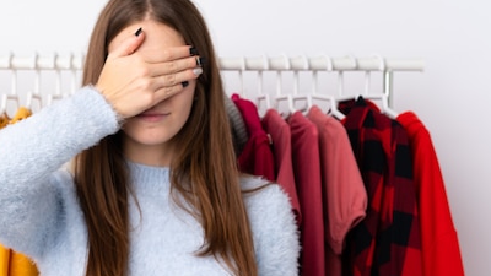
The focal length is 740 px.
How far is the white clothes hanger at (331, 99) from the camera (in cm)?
179.9
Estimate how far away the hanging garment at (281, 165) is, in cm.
161.9
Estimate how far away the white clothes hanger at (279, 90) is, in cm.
180.9
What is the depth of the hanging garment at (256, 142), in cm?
160.8
